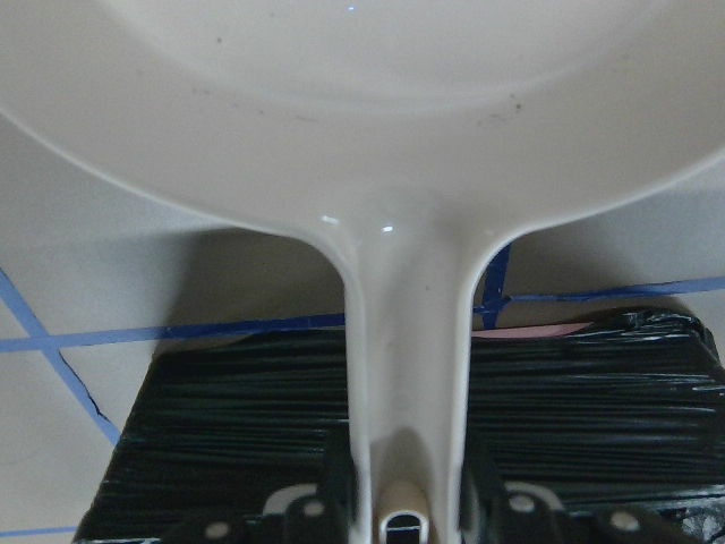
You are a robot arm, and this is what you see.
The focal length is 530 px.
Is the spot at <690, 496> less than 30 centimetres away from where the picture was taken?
Yes.
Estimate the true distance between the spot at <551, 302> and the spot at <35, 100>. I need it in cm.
Roughly 23.9 centimetres.
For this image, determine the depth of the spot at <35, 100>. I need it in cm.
Looks like 12.7 centimetres.
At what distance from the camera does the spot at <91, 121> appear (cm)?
That's 13.6 centimetres.
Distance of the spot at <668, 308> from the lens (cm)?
Estimated at 28.1 centimetres.
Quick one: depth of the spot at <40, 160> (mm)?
The camera is 205 millimetres from the spot at <40, 160>.
